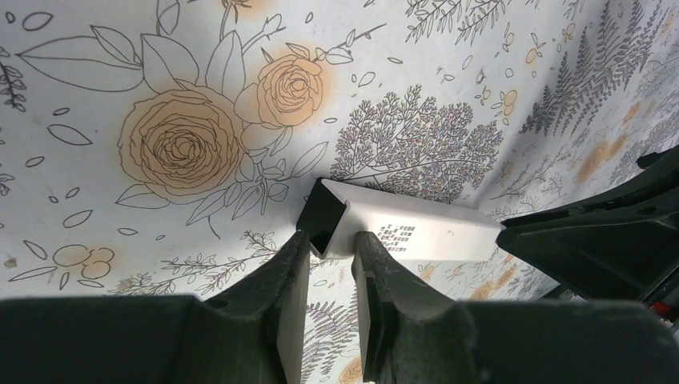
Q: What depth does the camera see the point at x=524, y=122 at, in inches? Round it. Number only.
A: 9
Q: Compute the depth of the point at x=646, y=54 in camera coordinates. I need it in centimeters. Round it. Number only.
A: 27
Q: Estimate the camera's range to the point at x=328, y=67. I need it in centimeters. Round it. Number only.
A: 13
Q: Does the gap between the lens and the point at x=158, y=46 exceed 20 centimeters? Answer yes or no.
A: No
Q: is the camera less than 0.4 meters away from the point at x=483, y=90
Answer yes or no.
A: Yes
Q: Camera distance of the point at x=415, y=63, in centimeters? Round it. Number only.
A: 15
